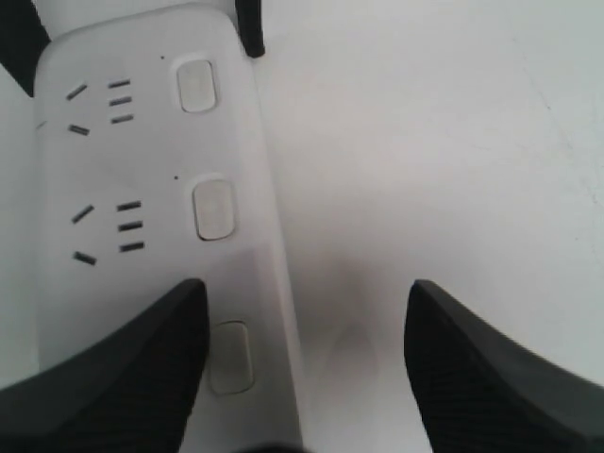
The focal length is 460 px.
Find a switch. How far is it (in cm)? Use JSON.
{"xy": [228, 357], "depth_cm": 12.2}
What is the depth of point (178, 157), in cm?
13.8
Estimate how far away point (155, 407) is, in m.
0.08
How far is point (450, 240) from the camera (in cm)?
15.3
